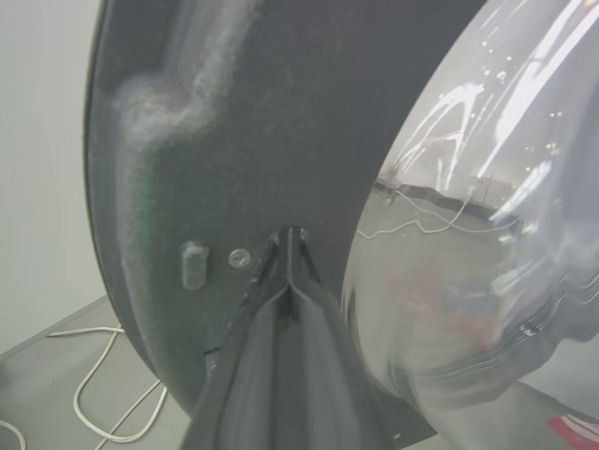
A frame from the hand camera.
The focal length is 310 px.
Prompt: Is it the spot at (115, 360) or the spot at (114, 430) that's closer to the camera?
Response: the spot at (114, 430)

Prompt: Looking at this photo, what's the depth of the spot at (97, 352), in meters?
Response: 0.824 m

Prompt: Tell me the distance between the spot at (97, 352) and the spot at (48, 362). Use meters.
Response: 0.132 m

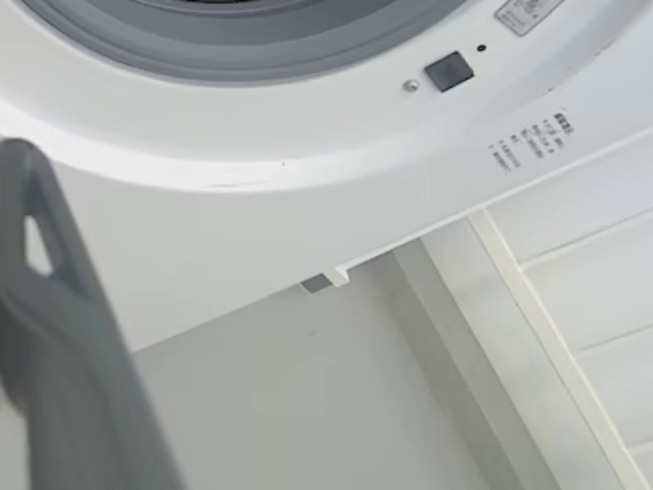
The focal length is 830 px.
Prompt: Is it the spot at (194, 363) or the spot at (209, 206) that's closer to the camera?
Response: the spot at (209, 206)

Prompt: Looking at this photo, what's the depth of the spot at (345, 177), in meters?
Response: 0.592 m

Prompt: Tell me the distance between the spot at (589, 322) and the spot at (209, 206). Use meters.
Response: 1.616 m

